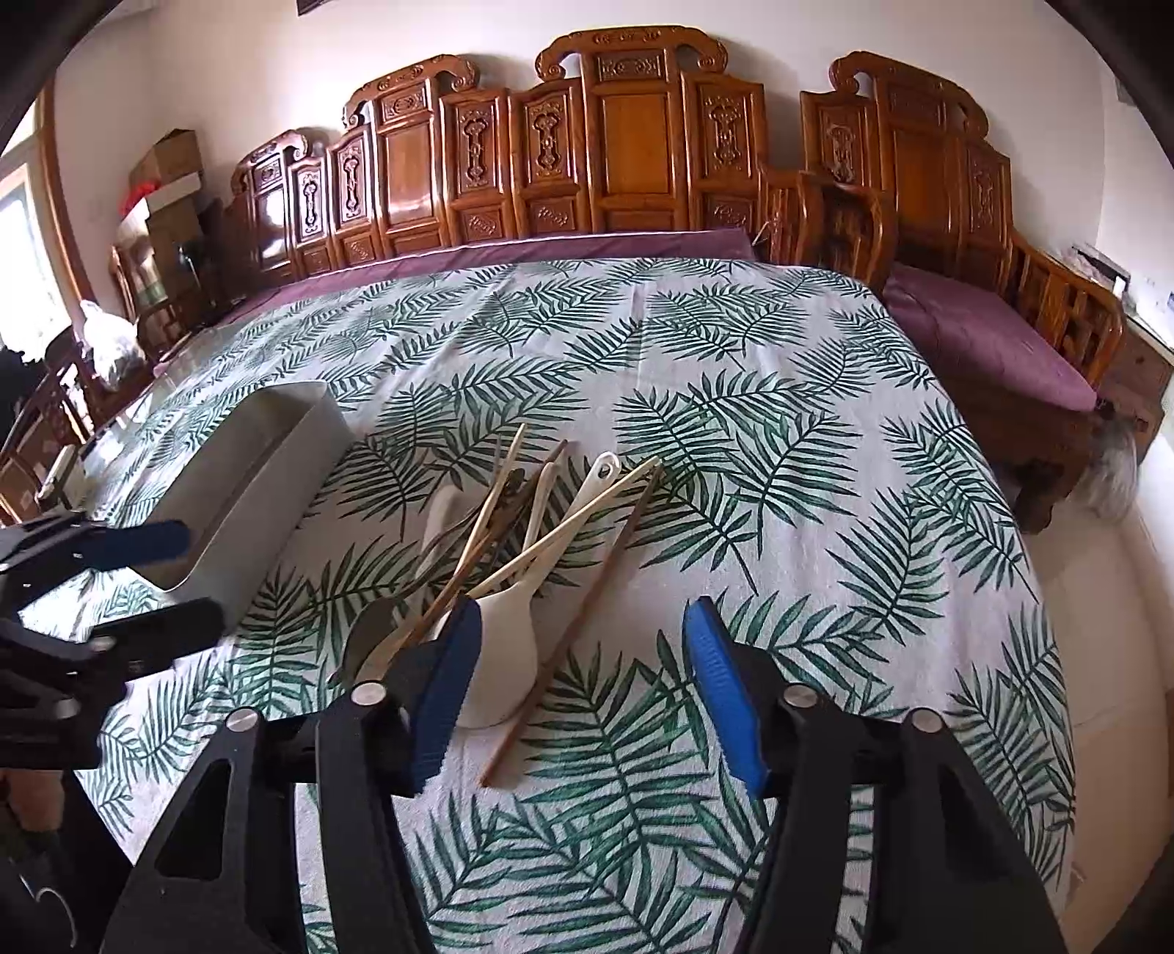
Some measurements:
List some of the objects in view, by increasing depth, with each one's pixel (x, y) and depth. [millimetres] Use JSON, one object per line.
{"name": "white ladle", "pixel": [505, 670], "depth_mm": 183}
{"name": "brown wooden chopstick", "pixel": [572, 631], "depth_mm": 210}
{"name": "white ladle", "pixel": [372, 626], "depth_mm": 214}
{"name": "brown wooden chopstick", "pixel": [500, 524], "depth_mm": 258}
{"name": "carved wooden sofa", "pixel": [643, 128], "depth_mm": 888}
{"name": "purple seat cushion", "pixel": [722, 244], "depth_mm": 907}

